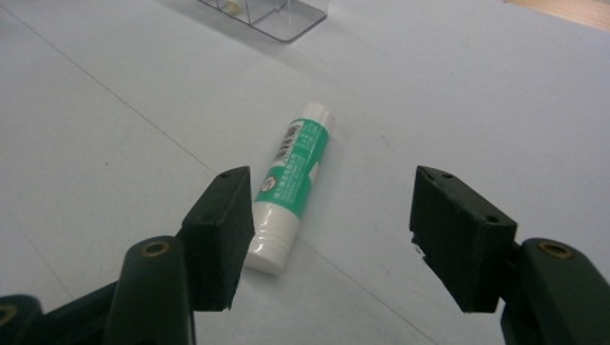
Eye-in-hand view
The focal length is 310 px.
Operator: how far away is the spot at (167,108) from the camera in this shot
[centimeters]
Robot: I'd say 21.9 cm.
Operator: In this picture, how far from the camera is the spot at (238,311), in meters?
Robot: Estimated at 0.146 m.
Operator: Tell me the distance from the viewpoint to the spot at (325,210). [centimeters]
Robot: It's about 17.4 cm away.
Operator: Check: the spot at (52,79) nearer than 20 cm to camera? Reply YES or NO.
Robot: NO
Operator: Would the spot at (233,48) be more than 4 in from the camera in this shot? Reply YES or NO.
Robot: YES
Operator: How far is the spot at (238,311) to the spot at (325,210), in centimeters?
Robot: Straight line: 6.7 cm.
